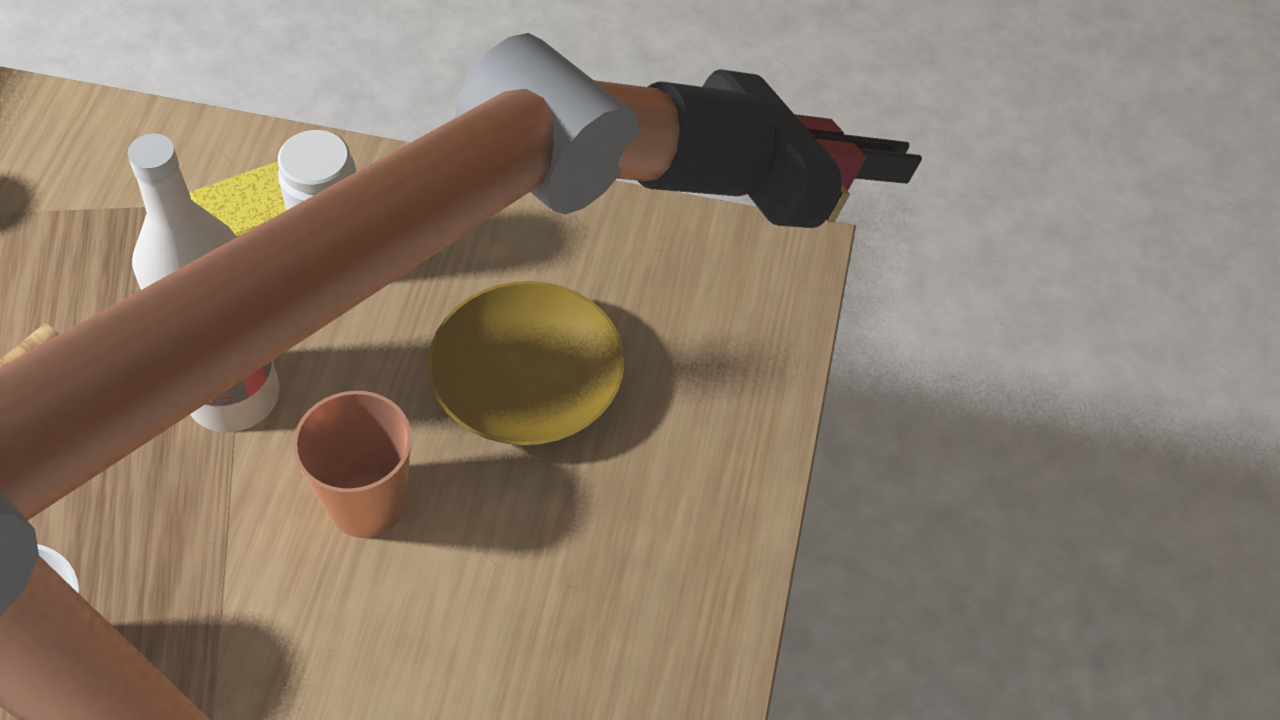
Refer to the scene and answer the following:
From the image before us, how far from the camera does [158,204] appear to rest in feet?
3.612

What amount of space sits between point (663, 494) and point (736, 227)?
0.277 metres

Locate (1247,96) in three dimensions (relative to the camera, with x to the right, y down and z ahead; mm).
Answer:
(1024, -444, 2740)

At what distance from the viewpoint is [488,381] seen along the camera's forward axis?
133.8cm

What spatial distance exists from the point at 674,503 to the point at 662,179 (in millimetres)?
430

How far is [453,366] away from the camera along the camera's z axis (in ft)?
4.375

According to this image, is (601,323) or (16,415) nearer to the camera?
(16,415)

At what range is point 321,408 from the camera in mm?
1214

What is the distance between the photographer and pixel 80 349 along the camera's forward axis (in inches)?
23.37

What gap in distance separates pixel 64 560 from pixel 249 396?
21.3cm

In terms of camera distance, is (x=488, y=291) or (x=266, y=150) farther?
(x=266, y=150)

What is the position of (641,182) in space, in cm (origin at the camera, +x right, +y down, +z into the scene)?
(0.1, -10.2, 93.0)

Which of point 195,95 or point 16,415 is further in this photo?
point 195,95

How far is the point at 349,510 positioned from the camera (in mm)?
1206

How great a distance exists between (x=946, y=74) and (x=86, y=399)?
2335mm

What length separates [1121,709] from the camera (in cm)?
213.4

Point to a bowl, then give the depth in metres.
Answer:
(526, 363), 1.349 metres

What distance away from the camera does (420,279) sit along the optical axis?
55.02 inches
